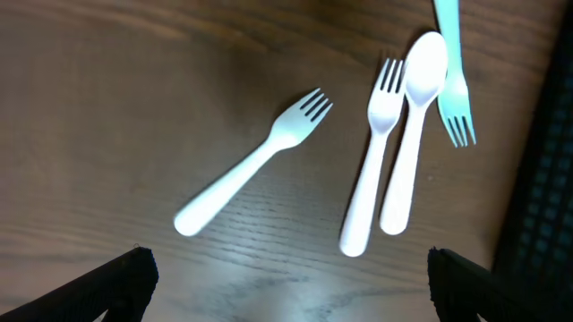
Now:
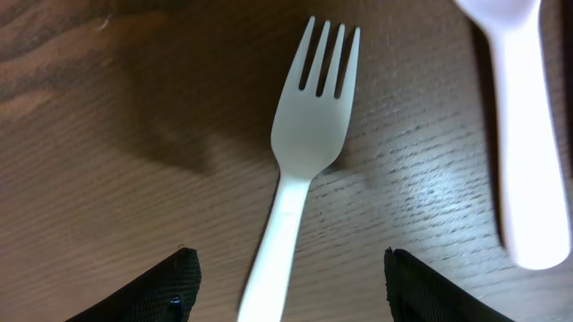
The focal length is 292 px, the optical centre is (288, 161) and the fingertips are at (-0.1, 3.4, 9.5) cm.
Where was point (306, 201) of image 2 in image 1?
[270, 159]
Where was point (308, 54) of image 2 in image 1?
[310, 99]
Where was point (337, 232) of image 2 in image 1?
[268, 188]
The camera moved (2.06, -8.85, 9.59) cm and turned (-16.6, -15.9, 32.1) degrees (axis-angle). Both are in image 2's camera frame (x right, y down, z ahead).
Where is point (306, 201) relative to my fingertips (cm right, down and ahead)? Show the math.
Match in image 1: (270, 159)
Lens distortion: small
With the camera's turn undone = (270, 159) rotated by (16.6, 15.9, -32.1) degrees = (326, 62)
Parallax in y = 62 - 201 = -139 px
Pixels from centre = 62 - 161 = -99 px
Depth = (focal length × move down - pixels from centre × move ahead) / parallax = (292 × (-8.85) - (-99) × 9.59) / (-139) = (-2584.2 - (-949.41)) / (-139) = -1634.79 / (-139) = 11.8 cm
Right of the camera = (x - centre x) × depth / focal length = (306 - 288) × 11.8 / 292 = 0.7 cm
Down from the camera = (y - centre y) × depth / focal length = (201 - 161) × 11.8 / 292 = 1.6 cm
From the fingertips = (right, down, depth) - fingertips = (0.7, 1.6, 11.8) - (-0.1, 3.4, 9.5) = (0.8, -1.8, 2.3) cm
Between the fingers? no
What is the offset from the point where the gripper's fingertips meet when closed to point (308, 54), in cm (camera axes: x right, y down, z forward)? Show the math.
Match in image 1: (310, 99)
Lens distortion: small
With the camera's turn undone = (310, 99) rotated by (16.6, 15.9, -32.1) degrees = (329, -26)
Parallax in y = -26 - 54 = -80 px
Pixels from centre = -26 - 161 = -187 px
Depth = (focal length × move down - pixels from centre × move ahead) / parallax = (292 × (-8.85) - (-187) × 9.59) / (-80) = (-2584.2 - (-1793.33)) / (-80) = -790.87 / (-80) = 9.9 cm
Right of the camera = (x - centre x) × depth / focal length = (308 - 288) × 9.9 / 292 = 0.7 cm
Down from the camera = (y - centre y) × depth / focal length = (54 - 161) × 9.9 / 292 = -3.6 cm
From the fingertips = (right, down, depth) - fingertips = (0.7, -3.6, 9.9) - (-0.1, 3.4, 9.5) = (0.8, -7.0, 0.4) cm
Between the fingers? no
